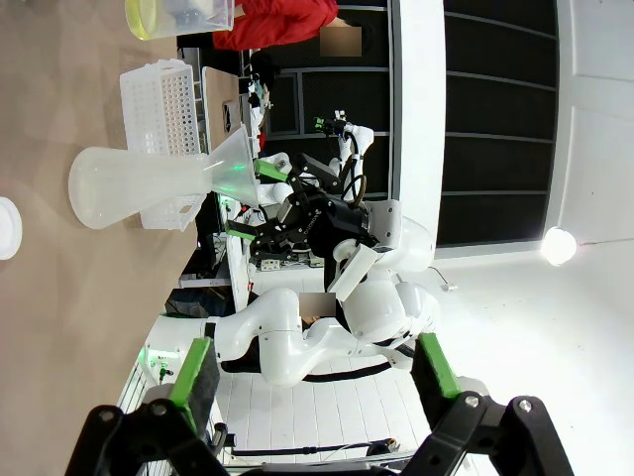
Find the distance between the spot at (524, 147) and the camera.
[1] 4.45 metres [2] 2.89 metres
[1] 4.45 metres
Distance, the spot at (524, 147) to the spot at (431, 55)?
[1] 1.94 metres [2] 3.73 metres
[1] 1.94 metres
How far back from the lens is the spot at (380, 409)?
[1] 2.83 metres [2] 4.56 metres
[1] 2.83 metres
distance camera the spot at (61, 196)
[1] 0.62 metres [2] 1.17 metres [3] 0.33 metres
[3] 0.33 metres
Which is the far one, the spot at (426, 118) or the spot at (253, 440)?
[1] the spot at (253, 440) [2] the spot at (426, 118)
[2] the spot at (426, 118)
Checking: how far is the spot at (431, 55) from my camera right now?
[1] 5.87 metres [2] 3.86 metres
[2] 3.86 metres
Quick one: depth of the spot at (350, 85)?
[1] 10.62 metres [2] 4.40 metres [3] 6.83 metres [4] 2.83 metres
[2] 4.40 metres
Kindly provide the distance between the spot at (253, 440) and the spot at (380, 409).
[1] 0.38 metres [2] 0.22 metres [3] 1.11 metres [4] 0.65 metres
[3] 1.11 metres
